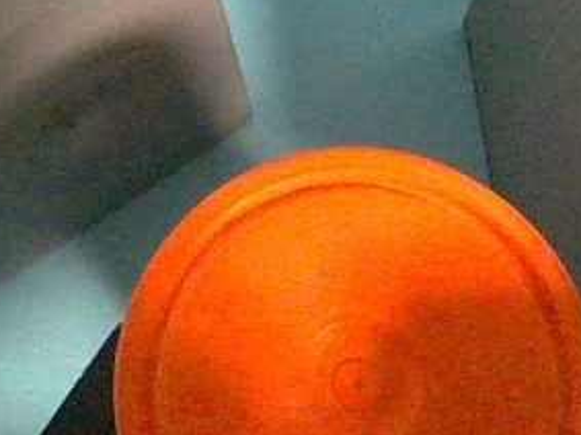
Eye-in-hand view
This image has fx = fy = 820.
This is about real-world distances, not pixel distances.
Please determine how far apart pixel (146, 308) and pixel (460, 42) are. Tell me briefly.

Roughly 14.5 cm.

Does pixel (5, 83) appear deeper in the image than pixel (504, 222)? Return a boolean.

true

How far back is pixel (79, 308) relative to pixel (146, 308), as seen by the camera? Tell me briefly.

by 10.6 cm

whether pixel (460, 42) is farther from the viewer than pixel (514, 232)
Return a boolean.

true

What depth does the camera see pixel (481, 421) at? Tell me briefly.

About 7.8 cm from the camera.

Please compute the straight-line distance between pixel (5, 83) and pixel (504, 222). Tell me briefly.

It's about 7.7 cm.

